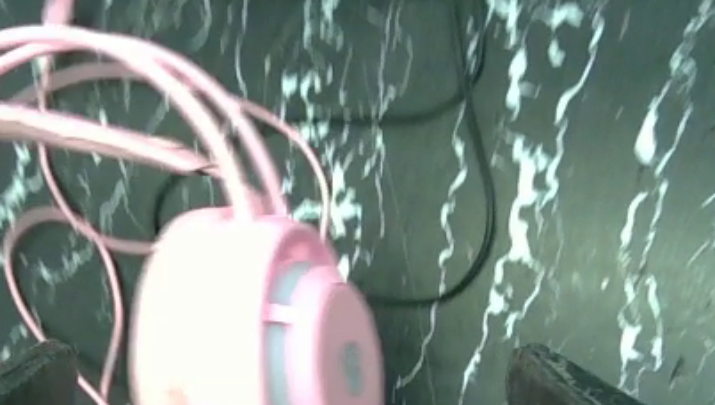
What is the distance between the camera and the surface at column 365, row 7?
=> 447 mm
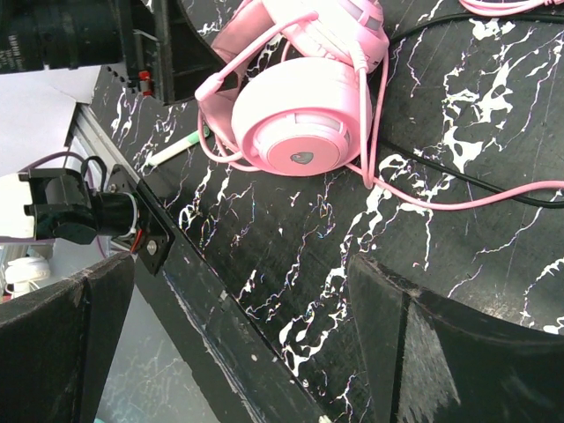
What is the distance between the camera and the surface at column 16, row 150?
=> 679 mm
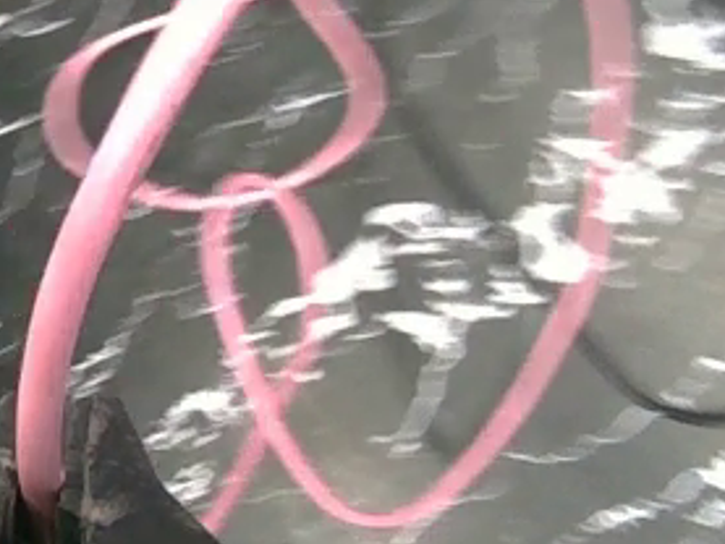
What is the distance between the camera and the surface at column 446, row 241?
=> 421 mm
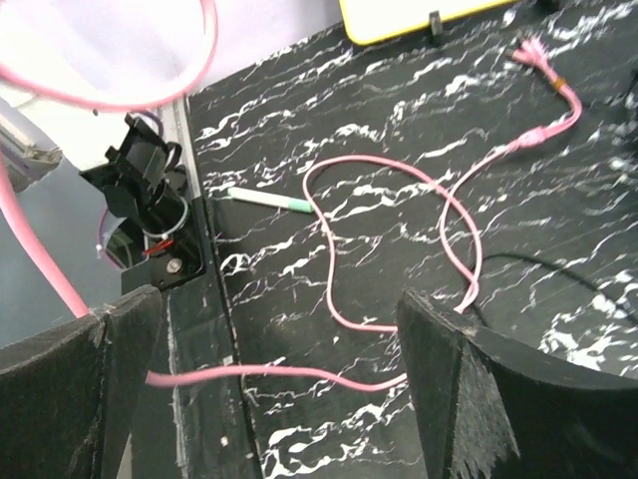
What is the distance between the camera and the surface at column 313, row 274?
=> 455 mm
